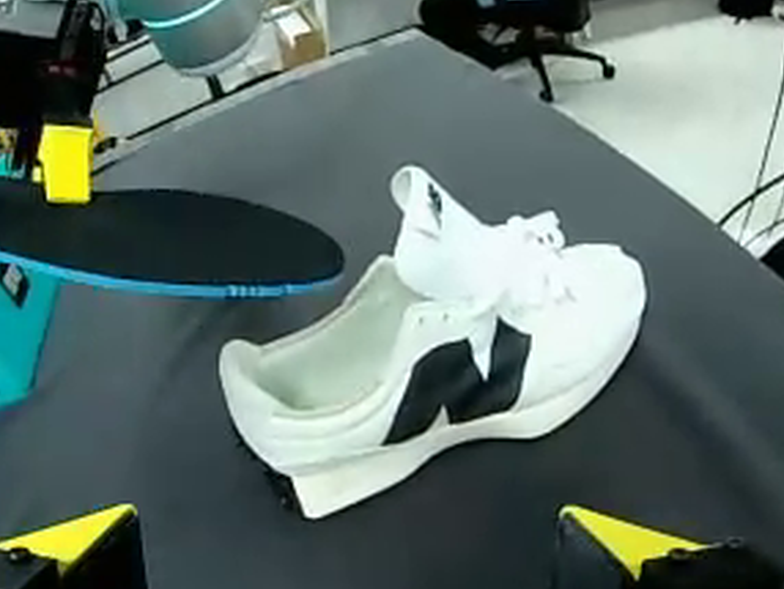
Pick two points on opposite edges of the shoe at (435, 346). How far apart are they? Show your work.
True size ~ 24.4 cm
Edge pixels: (287, 495), (554, 227)
Size in the image = sqrt((554 - 287)**2 + (495 - 227)**2) = 378 px
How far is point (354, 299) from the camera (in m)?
0.362
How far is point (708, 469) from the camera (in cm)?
29.3
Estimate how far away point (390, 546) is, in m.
0.328
